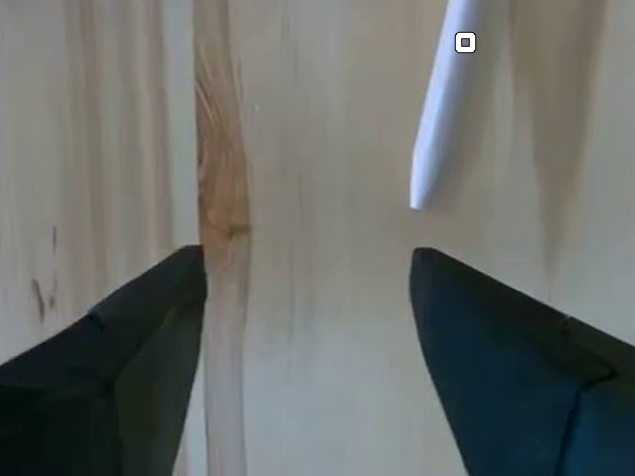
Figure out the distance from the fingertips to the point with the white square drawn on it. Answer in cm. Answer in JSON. {"value_cm": 8.3}
